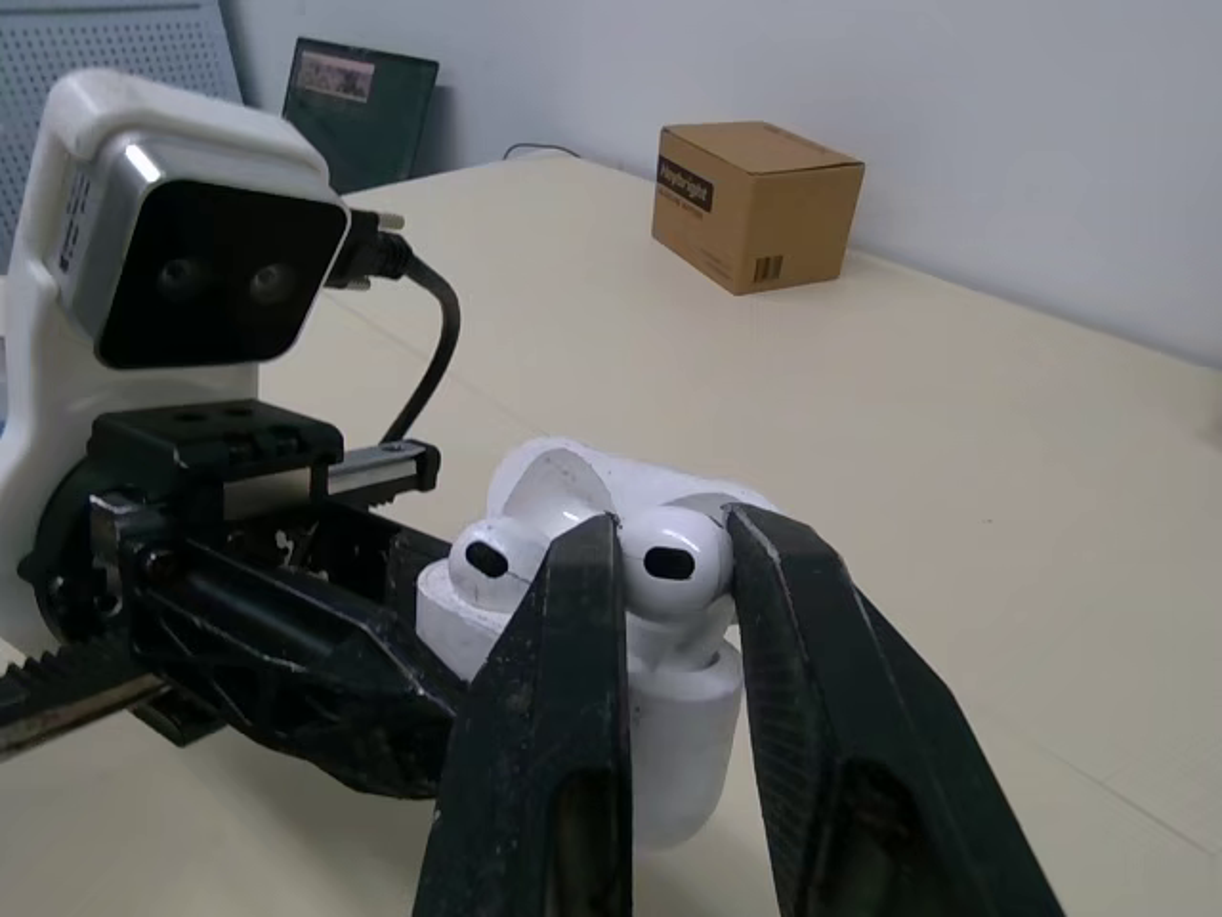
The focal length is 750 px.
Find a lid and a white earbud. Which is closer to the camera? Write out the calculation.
Lid: pixel (757, 148), depth ≈ 57.3 cm
White earbud: pixel (499, 553), depth ≈ 11.0 cm
Depths: 11.0 < 57.3
Closer to the camera: white earbud
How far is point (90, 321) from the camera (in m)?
0.122
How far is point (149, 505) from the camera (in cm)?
12.5
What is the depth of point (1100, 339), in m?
0.554
